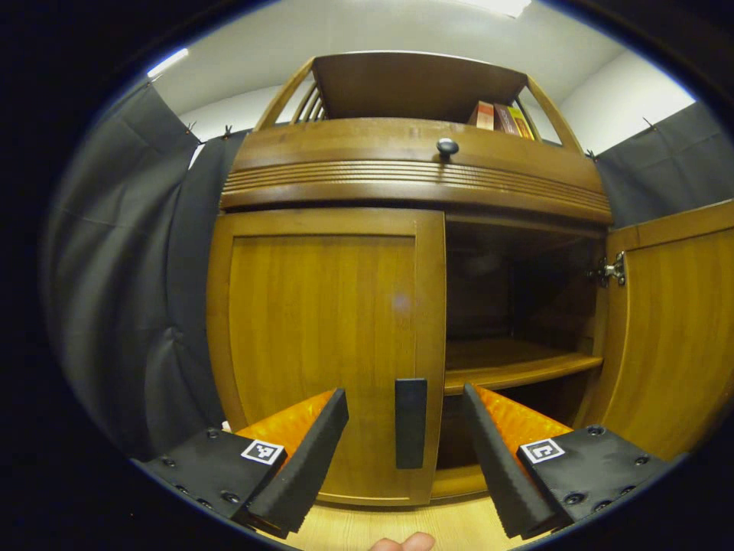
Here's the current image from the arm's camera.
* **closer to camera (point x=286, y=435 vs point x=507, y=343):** point x=286, y=435
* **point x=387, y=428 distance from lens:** 23.2cm
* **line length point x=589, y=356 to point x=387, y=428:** 34.0cm
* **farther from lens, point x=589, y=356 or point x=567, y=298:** point x=567, y=298
